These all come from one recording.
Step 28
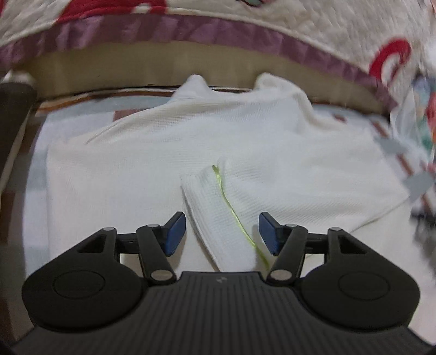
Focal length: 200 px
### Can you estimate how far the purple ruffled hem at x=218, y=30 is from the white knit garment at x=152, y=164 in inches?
9 inches

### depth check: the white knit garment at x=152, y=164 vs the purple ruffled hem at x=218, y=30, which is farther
the purple ruffled hem

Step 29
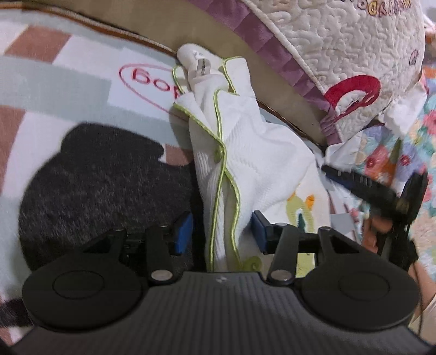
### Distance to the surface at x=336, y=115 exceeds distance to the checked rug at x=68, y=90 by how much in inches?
12 inches

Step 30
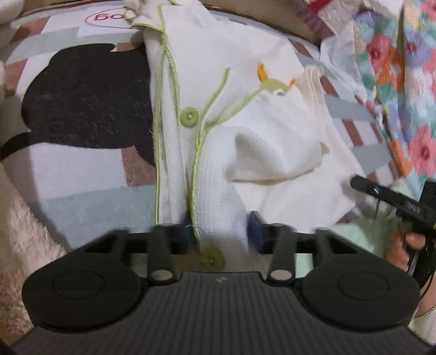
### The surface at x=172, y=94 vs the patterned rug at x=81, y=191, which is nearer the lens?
the patterned rug at x=81, y=191

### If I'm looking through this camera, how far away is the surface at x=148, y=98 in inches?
7 inches

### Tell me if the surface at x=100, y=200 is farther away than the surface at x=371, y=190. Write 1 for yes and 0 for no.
0

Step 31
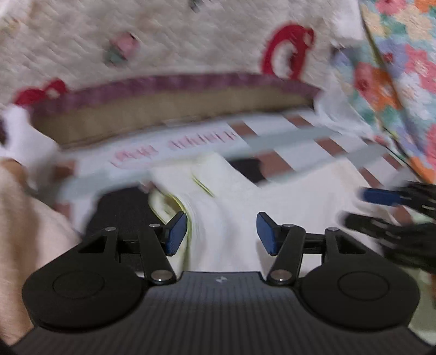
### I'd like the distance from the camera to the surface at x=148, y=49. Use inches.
14 inches

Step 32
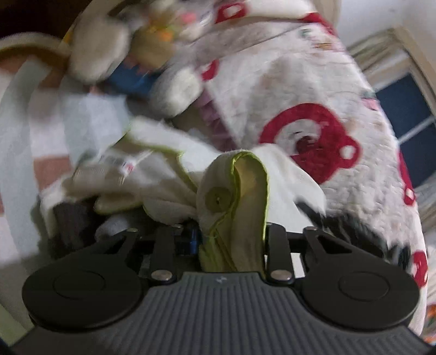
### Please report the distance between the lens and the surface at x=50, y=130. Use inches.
9 inches

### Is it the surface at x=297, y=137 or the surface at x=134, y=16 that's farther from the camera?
the surface at x=297, y=137

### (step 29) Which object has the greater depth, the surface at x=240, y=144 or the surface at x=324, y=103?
the surface at x=324, y=103

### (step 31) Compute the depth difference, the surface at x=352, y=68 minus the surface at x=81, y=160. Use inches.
5 inches

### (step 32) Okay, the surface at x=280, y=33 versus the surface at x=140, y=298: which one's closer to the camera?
the surface at x=140, y=298

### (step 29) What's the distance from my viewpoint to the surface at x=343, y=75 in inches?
14 inches

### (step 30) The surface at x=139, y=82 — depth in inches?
7 inches

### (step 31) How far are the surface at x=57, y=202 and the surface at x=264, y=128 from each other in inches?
19 inches

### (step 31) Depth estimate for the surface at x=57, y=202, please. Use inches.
11 inches

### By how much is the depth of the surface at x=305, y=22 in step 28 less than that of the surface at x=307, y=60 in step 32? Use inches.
7 inches

